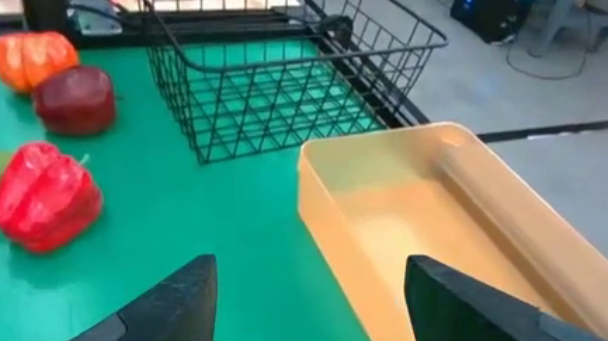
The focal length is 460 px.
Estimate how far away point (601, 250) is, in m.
1.738
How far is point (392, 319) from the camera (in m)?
0.299
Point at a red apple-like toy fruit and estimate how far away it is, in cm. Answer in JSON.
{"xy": [75, 101], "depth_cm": 42.7}
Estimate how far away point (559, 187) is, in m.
1.999
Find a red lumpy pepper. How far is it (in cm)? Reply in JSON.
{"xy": [47, 204], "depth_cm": 33.1}
